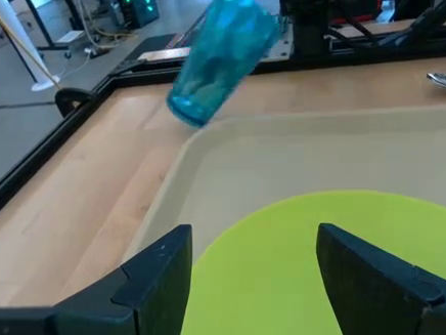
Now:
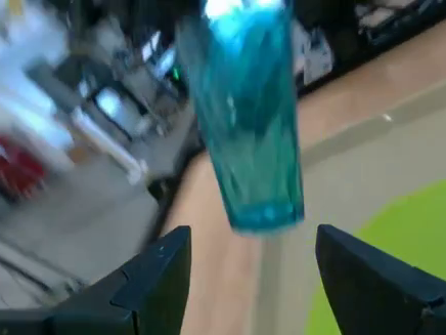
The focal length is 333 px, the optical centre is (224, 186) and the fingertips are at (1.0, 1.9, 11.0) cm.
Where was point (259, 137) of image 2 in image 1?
[203, 83]
